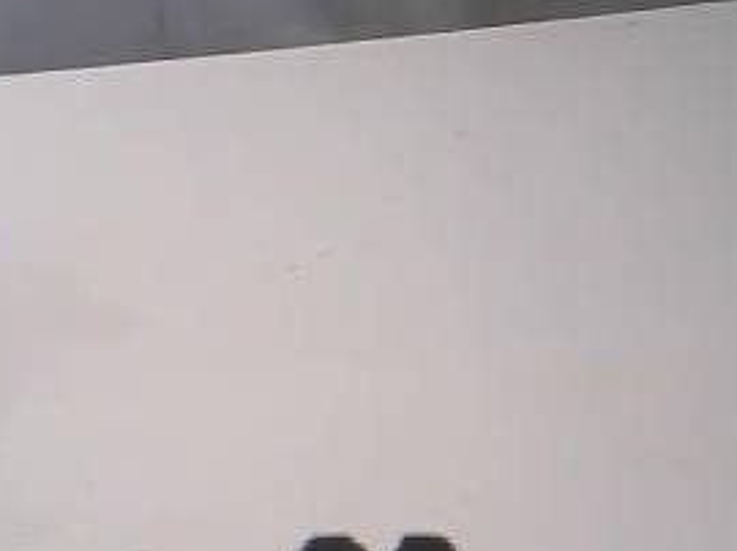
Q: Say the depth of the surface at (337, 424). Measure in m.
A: About 0.423 meters from the camera.
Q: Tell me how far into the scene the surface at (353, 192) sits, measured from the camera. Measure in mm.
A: Approximately 551 millimeters.
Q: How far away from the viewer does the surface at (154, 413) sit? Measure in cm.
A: Approximately 43.7 centimeters.
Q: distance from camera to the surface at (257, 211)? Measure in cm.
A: Depth: 54.3 centimeters.
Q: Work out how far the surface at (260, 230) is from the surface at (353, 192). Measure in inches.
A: They're about 1.8 inches apart.
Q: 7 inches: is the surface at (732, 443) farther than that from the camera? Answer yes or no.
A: Yes
